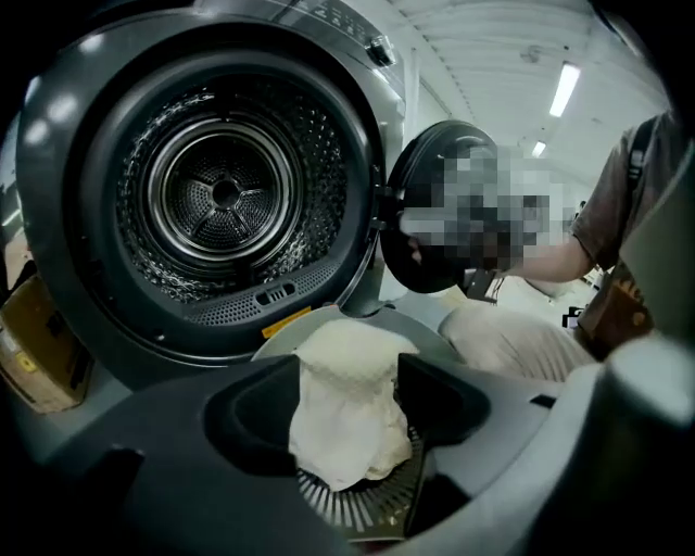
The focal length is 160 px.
Prompt: So how far away from us is the drum at pixel (223, 196) in this picture? Report lengths in inches.
Response: about 17.8 inches

Prompt: Compute the norm of the vector from the drum at pixel (223, 196) to point (324, 281). Report lengths in inches.
Response: about 19.6 inches

Prompt: Estimate the camera's range to point (245, 254). Report lengths in inches.
Response: about 23.0 inches

Prompt: Tell me the distance from the viewpoint to point (344, 273). Report lengths in inches.
Response: about 14.0 inches

